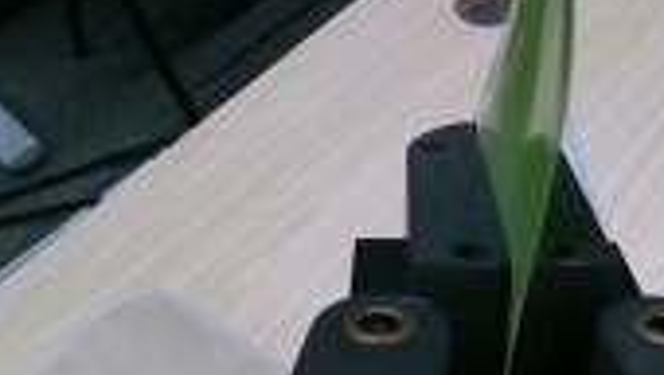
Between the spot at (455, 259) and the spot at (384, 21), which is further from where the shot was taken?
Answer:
the spot at (384, 21)
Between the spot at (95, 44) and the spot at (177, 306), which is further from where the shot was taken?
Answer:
the spot at (95, 44)
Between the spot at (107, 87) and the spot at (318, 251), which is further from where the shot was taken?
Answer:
the spot at (107, 87)
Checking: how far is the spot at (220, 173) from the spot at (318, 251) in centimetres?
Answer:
roughly 9.3 centimeters
